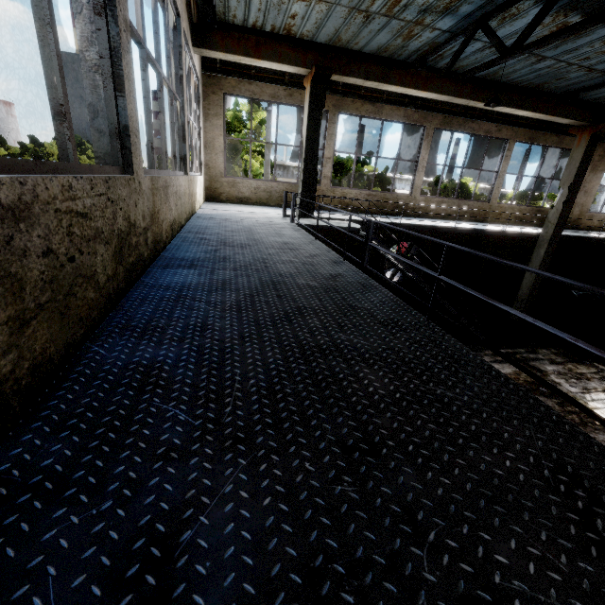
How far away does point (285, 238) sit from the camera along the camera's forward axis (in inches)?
222

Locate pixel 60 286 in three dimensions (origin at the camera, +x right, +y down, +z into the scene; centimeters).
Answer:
(-122, -8, 152)

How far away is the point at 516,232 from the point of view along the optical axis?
1193cm

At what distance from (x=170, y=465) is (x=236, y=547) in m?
0.38

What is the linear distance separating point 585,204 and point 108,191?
20.8 meters

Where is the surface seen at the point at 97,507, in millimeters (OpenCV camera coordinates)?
(-639, 639, 945)

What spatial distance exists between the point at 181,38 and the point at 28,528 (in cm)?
739

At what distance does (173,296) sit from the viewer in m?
2.58

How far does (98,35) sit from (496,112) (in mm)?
15014

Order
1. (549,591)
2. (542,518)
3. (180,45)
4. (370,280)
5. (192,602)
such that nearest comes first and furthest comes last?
(192,602) < (549,591) < (542,518) < (370,280) < (180,45)

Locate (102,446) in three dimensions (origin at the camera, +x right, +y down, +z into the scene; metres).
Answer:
(-0.76, 0.55, 1.15)

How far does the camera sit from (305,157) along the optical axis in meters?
8.65

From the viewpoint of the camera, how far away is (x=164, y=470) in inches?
42.6

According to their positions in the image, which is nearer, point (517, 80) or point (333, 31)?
point (333, 31)

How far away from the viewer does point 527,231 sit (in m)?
12.4

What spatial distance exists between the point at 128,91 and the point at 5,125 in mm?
108664

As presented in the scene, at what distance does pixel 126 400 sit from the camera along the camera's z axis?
138 cm

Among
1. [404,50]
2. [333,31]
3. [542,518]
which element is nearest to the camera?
[542,518]

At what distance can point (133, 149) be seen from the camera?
8.87ft

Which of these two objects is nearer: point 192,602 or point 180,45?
point 192,602

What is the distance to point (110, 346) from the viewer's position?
1.78 metres

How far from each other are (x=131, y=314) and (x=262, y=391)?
128 cm
